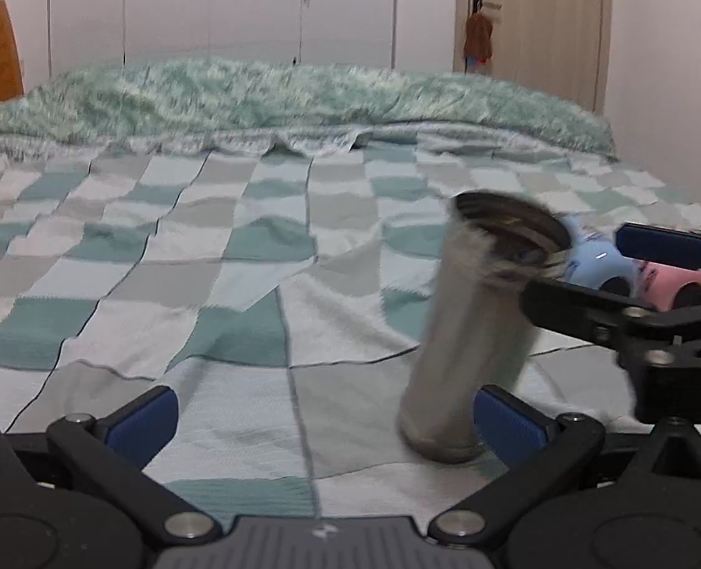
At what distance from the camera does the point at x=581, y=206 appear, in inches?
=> 29.5 in or so.
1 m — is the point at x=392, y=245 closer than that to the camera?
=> yes
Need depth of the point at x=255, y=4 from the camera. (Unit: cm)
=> Depth: 184.9 cm.
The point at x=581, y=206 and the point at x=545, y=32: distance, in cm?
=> I get 184.4 cm.
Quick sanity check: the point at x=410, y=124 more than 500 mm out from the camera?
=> yes
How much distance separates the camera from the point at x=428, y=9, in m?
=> 1.938 m, roughly.
